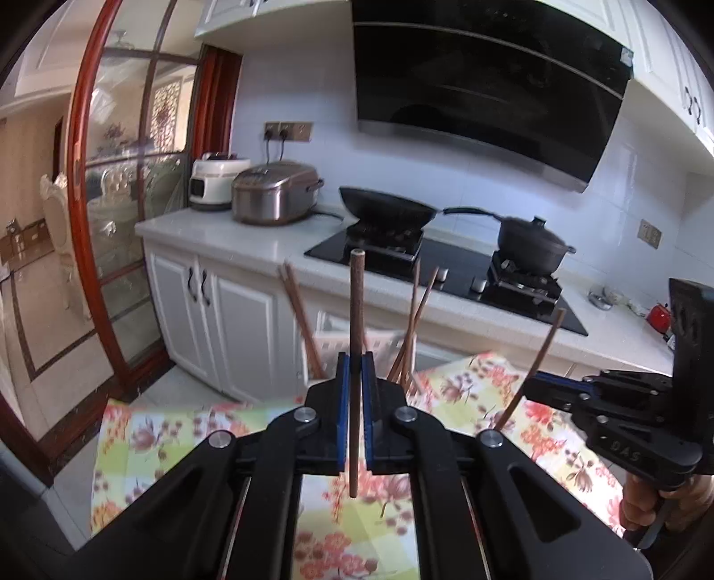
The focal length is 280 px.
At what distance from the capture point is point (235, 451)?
6.4 centimetres

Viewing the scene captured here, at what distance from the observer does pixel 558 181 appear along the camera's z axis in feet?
2.564

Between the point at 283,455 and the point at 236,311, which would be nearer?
the point at 283,455

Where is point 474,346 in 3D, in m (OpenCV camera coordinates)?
(0.271, 0.120, 0.580)

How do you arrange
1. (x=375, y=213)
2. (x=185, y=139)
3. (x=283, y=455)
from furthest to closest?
1. (x=185, y=139)
2. (x=375, y=213)
3. (x=283, y=455)

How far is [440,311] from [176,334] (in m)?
1.082

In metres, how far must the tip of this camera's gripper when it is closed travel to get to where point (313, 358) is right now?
0.193

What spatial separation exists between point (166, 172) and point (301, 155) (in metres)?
0.692

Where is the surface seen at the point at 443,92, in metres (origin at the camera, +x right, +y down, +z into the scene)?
(0.281, -0.645, 0.672)

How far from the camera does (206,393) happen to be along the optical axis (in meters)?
1.119

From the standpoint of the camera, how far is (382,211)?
2.311ft

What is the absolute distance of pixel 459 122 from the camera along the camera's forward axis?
743 millimetres

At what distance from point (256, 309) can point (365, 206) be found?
0.426m

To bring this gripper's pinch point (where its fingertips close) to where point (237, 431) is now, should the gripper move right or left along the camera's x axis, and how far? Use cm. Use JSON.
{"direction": "left", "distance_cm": 16.8}

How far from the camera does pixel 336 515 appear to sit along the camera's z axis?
0.818 ft

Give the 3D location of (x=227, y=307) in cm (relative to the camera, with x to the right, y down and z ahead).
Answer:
(-40.8, 4.4, 80.6)

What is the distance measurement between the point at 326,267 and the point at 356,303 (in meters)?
0.541

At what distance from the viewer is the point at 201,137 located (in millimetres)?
1068

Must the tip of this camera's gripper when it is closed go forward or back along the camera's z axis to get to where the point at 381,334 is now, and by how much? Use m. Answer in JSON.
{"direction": "forward", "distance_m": 0.220}

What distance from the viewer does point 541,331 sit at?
0.519m

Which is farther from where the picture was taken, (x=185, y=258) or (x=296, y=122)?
(x=296, y=122)

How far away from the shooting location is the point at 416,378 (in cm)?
48.3

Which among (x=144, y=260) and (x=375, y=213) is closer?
(x=375, y=213)

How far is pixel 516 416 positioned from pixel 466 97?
0.891 metres

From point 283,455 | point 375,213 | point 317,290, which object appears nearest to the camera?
point 283,455

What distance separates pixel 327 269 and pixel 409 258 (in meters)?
0.250

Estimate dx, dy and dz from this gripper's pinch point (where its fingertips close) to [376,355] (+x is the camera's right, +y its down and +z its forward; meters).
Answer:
(0.028, 0.049, 0.232)
